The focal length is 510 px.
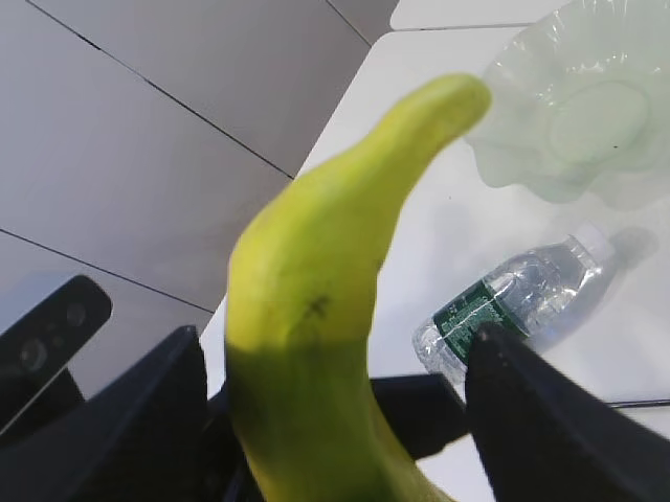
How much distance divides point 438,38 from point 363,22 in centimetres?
61.3

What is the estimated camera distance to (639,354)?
1.273 feet

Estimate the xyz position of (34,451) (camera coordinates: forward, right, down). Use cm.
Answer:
(7.0, -4.1, 3.0)

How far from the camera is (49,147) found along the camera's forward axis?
39.81 inches

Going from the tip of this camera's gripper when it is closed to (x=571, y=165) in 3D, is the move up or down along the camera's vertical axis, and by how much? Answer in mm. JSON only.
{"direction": "up", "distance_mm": 88}

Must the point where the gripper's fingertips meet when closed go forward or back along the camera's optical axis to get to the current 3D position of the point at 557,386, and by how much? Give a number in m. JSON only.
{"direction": "back", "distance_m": 0.033}

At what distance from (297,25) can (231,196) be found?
429mm

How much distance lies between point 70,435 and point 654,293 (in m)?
0.431

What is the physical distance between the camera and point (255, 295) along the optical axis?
113 mm

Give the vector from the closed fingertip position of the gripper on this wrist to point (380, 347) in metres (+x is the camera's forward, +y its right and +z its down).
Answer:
(0.439, 0.048, 0.101)

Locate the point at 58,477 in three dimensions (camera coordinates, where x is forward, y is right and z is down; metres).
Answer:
(0.063, -0.034, 0.030)

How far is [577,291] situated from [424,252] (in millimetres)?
180

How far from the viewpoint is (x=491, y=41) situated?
2.127 feet

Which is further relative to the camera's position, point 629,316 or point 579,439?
point 629,316

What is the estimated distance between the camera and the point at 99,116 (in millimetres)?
1039

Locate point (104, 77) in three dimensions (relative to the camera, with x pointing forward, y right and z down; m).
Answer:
(1.018, -0.458, -0.302)

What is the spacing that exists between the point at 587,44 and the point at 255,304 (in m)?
0.524

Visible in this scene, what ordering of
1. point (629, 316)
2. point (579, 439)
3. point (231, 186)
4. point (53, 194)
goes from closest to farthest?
point (579, 439)
point (629, 316)
point (53, 194)
point (231, 186)

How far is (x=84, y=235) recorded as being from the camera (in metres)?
1.112

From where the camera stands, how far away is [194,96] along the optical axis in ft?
3.692

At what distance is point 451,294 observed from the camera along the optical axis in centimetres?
52.7

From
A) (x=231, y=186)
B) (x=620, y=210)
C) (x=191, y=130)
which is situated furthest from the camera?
(x=231, y=186)

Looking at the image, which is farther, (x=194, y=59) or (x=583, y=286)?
(x=194, y=59)

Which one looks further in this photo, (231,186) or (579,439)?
(231,186)

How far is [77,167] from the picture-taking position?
1.052 meters

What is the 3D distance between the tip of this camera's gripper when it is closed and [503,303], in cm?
33.6

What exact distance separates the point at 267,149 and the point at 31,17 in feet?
1.769
